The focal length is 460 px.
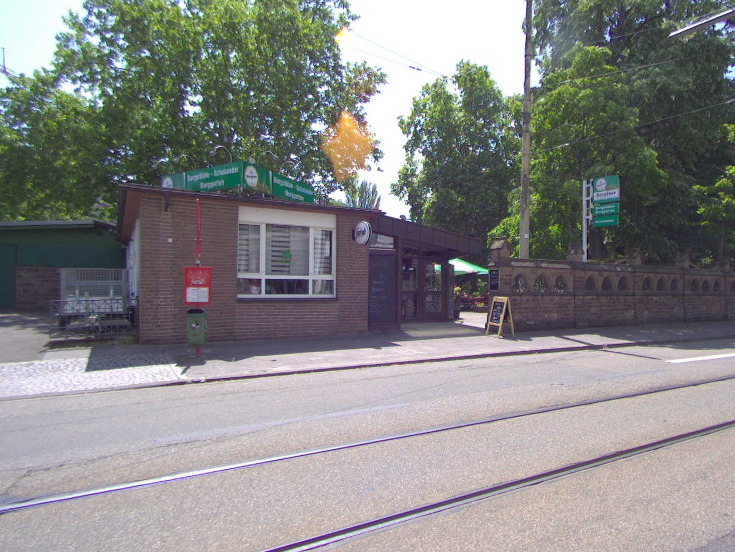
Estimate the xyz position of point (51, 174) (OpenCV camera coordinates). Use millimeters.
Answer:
(-14972, -4636, 22622)

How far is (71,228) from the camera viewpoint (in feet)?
71.9

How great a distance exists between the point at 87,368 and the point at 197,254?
3.04m

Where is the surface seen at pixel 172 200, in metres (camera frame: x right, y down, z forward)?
(-4.50, -1.67, 10.90)

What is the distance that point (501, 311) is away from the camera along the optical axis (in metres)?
13.5

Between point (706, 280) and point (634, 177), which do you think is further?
point (706, 280)

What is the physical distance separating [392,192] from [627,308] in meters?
33.1

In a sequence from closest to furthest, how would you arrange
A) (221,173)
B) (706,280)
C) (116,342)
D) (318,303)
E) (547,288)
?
1. (116,342)
2. (221,173)
3. (318,303)
4. (547,288)
5. (706,280)

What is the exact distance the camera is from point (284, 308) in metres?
12.2

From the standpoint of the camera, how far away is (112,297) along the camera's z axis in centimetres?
1157

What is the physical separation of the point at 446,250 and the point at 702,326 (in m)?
9.81

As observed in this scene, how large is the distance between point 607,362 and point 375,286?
677 cm

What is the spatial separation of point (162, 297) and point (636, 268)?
16633 mm

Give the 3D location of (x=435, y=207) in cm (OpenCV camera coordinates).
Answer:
(592, -578, 4058)

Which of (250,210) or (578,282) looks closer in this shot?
(250,210)

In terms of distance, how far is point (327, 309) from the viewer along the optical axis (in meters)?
12.7

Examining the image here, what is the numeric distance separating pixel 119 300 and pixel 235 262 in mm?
2885

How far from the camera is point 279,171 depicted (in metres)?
12.8

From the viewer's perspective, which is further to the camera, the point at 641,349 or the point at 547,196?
the point at 547,196

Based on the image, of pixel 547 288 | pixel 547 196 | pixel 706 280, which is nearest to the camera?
pixel 547 288

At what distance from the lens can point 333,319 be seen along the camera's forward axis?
1286cm

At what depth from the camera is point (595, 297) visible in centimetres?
1662

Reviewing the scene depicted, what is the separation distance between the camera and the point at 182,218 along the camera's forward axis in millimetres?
11007
